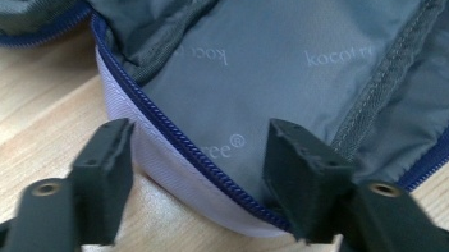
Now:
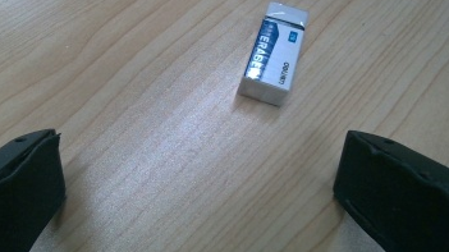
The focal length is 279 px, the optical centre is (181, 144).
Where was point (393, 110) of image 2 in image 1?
out of view
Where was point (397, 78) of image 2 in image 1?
out of view
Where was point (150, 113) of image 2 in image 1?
out of view
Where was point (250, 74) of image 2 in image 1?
out of view
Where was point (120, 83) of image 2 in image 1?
out of view
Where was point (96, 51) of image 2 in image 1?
out of view
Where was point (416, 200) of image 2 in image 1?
on the gripper
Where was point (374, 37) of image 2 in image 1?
out of view
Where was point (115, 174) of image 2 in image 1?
out of view
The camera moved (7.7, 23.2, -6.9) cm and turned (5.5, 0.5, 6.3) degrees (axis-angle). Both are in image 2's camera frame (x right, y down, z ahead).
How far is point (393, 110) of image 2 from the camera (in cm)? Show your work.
In image 1: out of view, so can't triangulate
Estimated depth ≈ 11.0 cm
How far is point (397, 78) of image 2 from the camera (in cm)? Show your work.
In image 1: out of view, so can't triangulate
Estimated depth ≈ 11.6 cm
